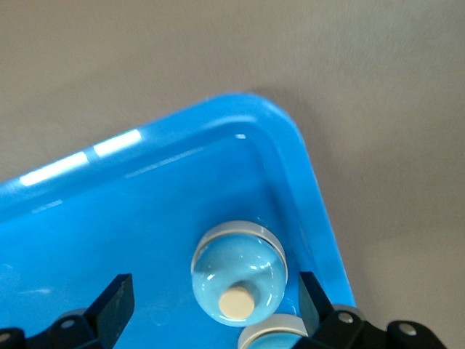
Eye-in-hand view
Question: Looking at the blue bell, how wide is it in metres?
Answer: 0.059 metres

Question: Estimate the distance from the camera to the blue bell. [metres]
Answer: 0.158 metres

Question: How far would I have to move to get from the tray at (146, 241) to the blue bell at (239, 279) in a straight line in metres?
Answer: 0.078 metres

